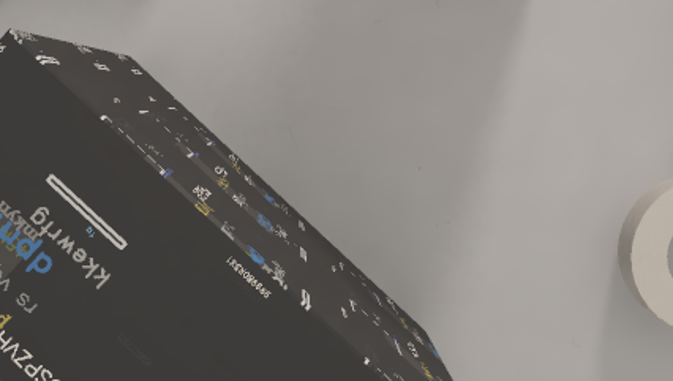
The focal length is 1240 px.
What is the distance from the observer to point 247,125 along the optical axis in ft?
1.552

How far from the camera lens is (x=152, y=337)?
27.4 cm

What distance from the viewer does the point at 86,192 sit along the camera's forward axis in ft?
0.888

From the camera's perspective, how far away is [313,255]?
381 mm

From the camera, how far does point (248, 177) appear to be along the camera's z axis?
431mm

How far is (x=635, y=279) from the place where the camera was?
0.464 meters
